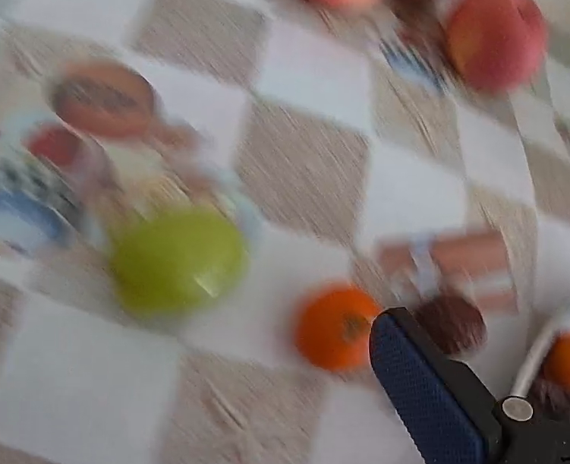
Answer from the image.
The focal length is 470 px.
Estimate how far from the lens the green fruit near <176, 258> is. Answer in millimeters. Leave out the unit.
149
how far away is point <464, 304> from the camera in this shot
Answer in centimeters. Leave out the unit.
19.9
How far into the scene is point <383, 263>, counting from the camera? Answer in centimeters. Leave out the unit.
21.9
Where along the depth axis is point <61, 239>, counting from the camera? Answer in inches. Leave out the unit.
6.5
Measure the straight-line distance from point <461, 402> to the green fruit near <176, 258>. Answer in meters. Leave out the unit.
0.101
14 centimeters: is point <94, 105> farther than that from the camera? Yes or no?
Yes
